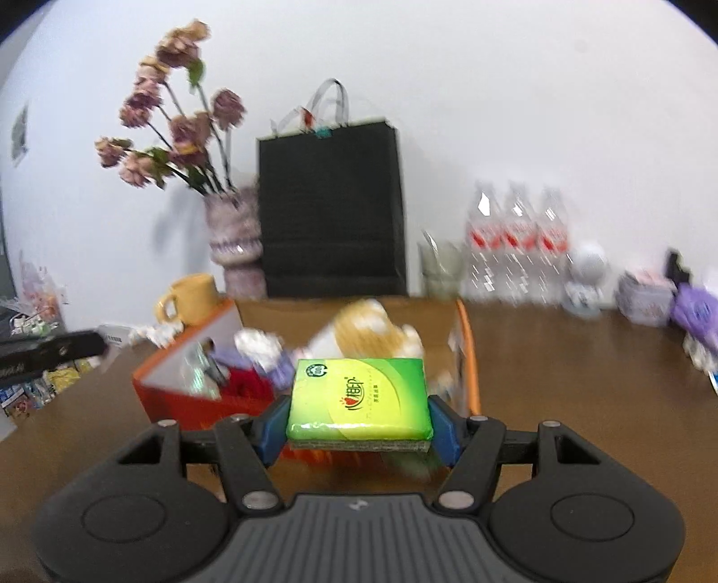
If a radar at the camera scanned the scene, which of the yellow mug or the green packet seen at (348, 403) would give the longer echo delay?
(a) the yellow mug
(b) the green packet
a

To blur out the yellow mug for privacy, which half of the image should I blur, left or right?
(a) left
(b) right
a

If a portrait-mode effect kept the foreground crisp and blurred the background, which of the yellow mug or the green packet seen at (348, 403) would end up blurrier?
(a) the green packet
(b) the yellow mug
b

Trimming the picture from its left side, which would disappear sooner: the green packet seen at (348, 403) or the yellow mug?
(a) the yellow mug
(b) the green packet
a

Trimming the picture strip by strip from its bottom, does the yellow mug survive longer than the green packet seen at (348, 403)?
(a) yes
(b) no
a

Viewed upside down, would the yellow mug look lower in the photo than the green packet seen at (348, 403)?
(a) yes
(b) no
a

